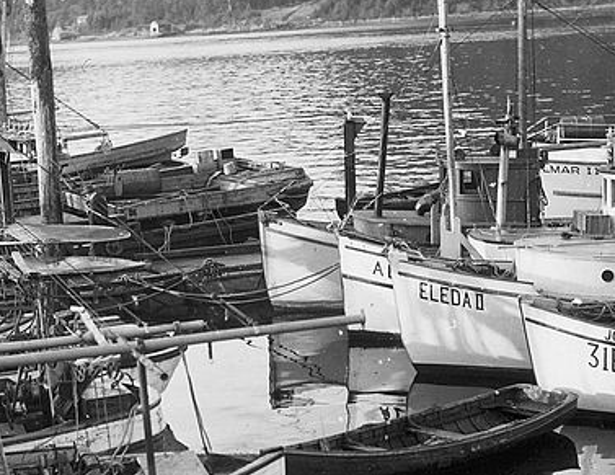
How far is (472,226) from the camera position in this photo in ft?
132

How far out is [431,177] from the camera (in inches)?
2928

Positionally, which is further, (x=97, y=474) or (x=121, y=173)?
(x=121, y=173)

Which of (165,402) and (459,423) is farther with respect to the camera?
(165,402)

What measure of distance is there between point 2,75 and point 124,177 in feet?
65.3

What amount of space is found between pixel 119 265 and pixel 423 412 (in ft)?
22.2

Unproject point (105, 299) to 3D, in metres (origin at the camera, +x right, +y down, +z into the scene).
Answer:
(-5.49, 1.68, 42.48)

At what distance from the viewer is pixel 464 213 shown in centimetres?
4169

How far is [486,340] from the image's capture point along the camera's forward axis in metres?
33.5

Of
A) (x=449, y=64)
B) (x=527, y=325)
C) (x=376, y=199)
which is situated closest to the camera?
(x=527, y=325)

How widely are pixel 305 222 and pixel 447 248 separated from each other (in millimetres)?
7960

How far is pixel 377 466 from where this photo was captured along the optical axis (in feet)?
82.1

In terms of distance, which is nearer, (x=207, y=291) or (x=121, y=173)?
(x=207, y=291)

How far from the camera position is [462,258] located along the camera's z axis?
3621cm

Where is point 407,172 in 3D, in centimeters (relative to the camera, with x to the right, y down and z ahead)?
(483, -316, 7704)

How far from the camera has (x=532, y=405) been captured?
28.4m

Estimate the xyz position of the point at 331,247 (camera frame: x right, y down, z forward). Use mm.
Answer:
(675, 274, 43629)

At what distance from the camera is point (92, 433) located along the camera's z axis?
2378 centimetres

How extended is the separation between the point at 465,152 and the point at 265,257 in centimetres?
1017

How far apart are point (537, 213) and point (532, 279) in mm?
8595

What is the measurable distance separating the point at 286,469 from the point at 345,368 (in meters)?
12.8

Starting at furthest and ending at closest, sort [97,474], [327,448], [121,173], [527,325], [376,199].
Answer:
1. [121,173]
2. [376,199]
3. [527,325]
4. [327,448]
5. [97,474]

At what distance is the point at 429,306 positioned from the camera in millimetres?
34011
